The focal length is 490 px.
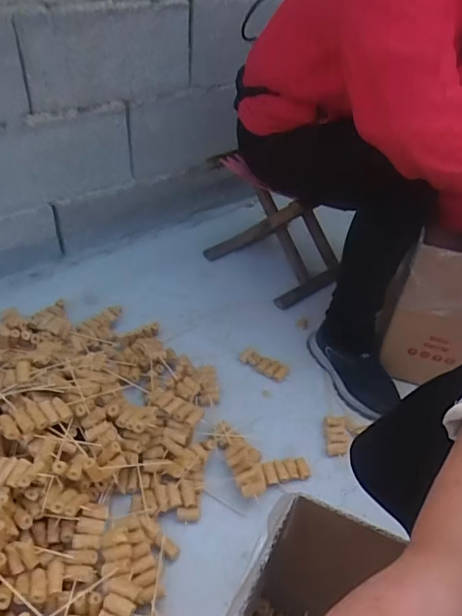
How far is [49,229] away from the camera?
48.23 inches

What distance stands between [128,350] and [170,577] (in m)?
0.465

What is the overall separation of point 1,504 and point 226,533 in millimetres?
329

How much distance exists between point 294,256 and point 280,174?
209 mm

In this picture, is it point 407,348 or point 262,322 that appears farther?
point 262,322

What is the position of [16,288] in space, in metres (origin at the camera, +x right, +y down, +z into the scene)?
(-0.539, -0.050, 1.231)

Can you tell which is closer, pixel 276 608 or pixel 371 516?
pixel 276 608

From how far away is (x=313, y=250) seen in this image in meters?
1.324

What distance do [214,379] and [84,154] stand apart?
626 millimetres

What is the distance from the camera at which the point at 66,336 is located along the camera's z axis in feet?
3.297

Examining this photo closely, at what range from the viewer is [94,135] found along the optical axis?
3.792ft

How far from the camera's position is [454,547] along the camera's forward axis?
0.896ft

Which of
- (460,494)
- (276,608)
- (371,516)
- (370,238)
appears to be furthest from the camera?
(370,238)

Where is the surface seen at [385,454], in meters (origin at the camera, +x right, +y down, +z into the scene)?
(0.192, 0.182, 0.610)

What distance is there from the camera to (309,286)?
121.3cm

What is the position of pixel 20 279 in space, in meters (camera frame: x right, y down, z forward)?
(-0.528, -0.070, 1.233)

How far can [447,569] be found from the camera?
268 millimetres

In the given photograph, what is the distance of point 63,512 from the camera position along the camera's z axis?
26.76 inches

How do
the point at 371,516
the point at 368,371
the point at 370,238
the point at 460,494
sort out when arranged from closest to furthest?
the point at 460,494
the point at 371,516
the point at 368,371
the point at 370,238

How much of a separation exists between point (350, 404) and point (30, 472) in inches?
23.04

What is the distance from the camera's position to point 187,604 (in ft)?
2.193

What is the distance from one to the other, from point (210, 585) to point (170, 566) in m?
0.063
